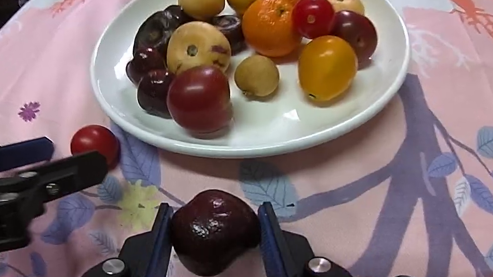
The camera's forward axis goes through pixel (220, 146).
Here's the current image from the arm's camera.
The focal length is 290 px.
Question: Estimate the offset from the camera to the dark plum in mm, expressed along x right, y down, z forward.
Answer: (-1, 34, 103)

